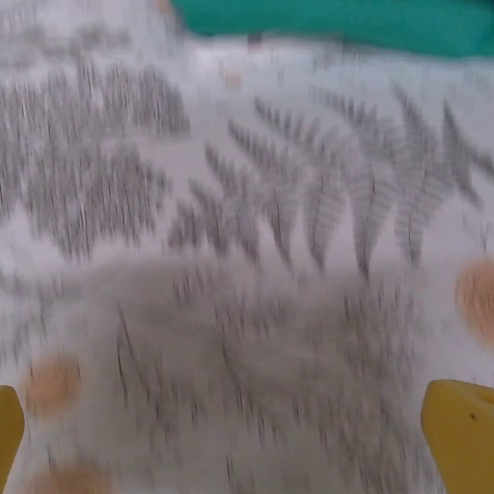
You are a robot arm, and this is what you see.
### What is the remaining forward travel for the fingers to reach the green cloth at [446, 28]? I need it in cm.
Looks like 16.5cm.

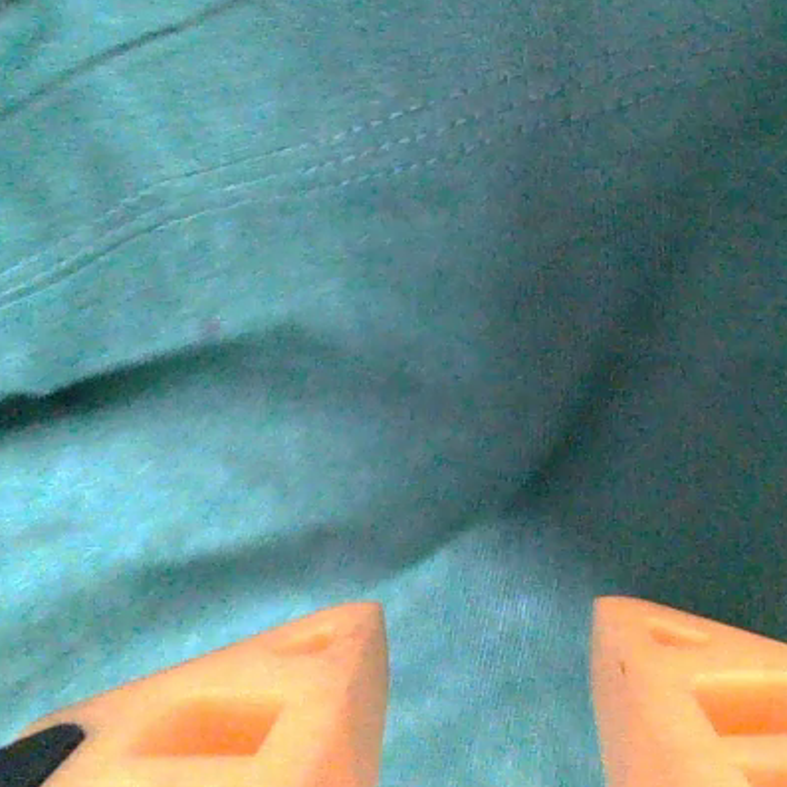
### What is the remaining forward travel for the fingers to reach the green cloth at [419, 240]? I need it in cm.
Looks like 2.4cm.

